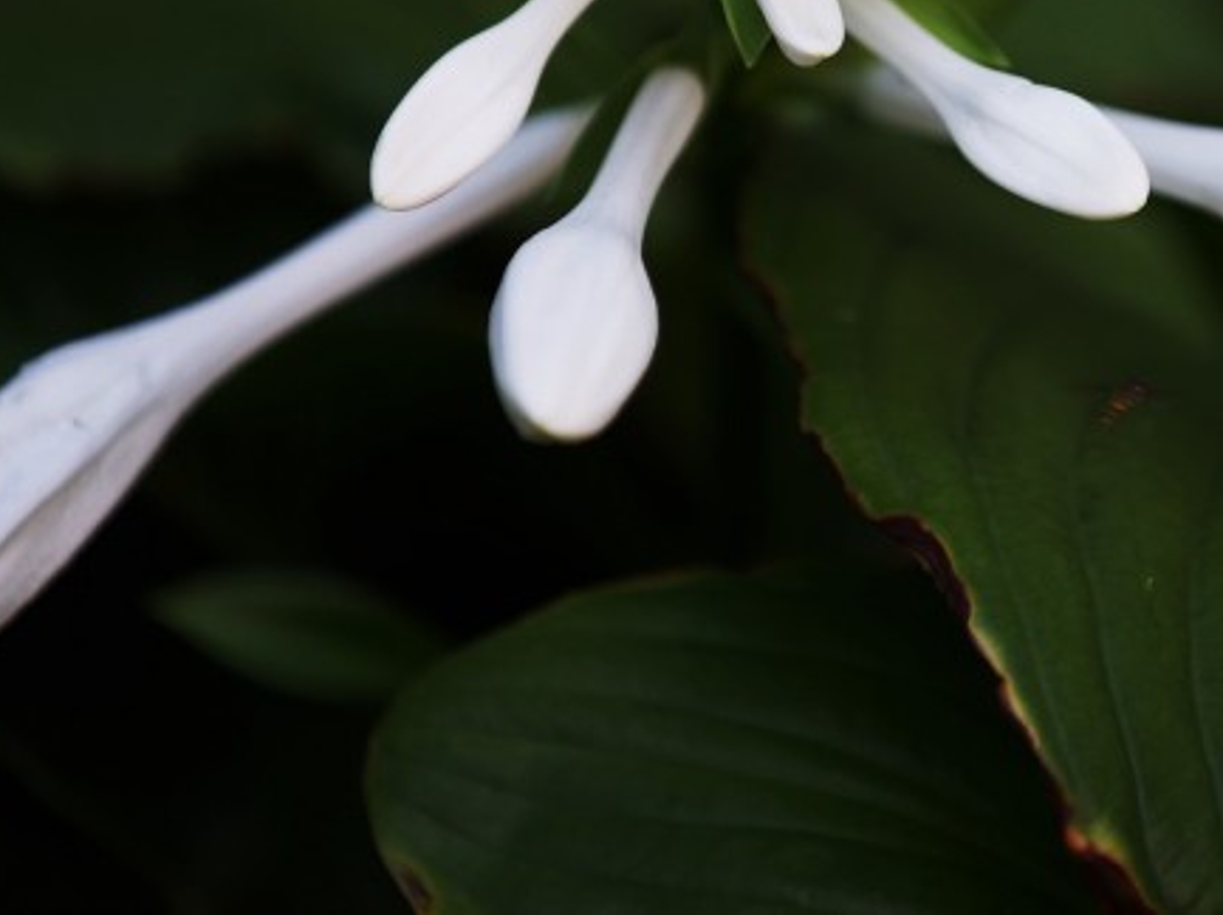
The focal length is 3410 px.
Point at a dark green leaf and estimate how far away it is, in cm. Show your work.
Location: (300, 631)
Edges: (153, 600), (433, 659)
Size in the image = √((433 − 153)² + (659 − 600)²) = 286 px
Actual size ≈ 3.9 cm
Distance from the camera = focal length × actual size / size in the image = 3410 × 3.9 / 286 = 46.5 cm
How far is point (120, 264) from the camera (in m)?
0.523
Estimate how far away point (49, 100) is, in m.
0.516
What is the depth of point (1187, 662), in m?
0.392
